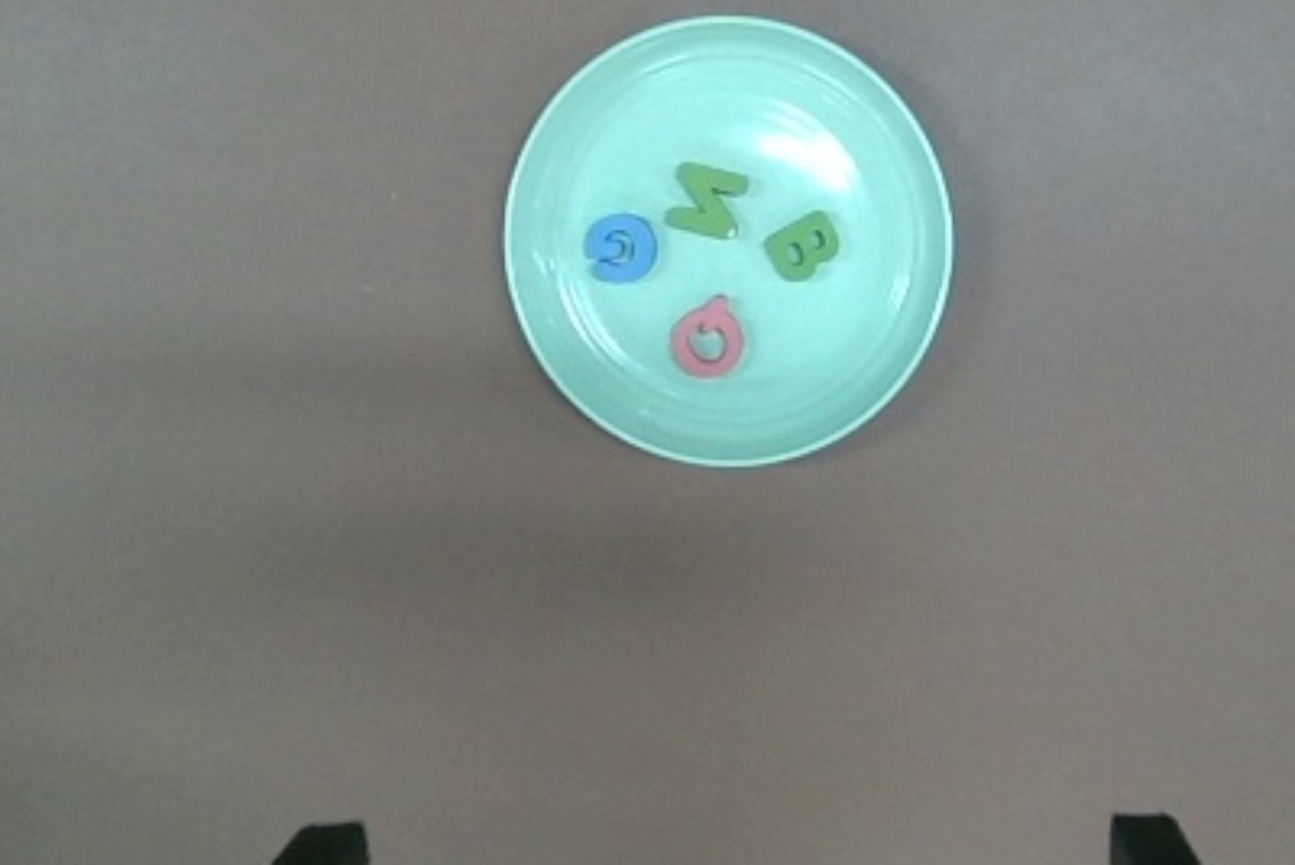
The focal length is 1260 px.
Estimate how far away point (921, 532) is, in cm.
59.8
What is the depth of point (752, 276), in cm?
57.8
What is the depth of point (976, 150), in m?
0.572
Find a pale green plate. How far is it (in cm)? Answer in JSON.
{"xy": [726, 202], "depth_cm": 57.3}
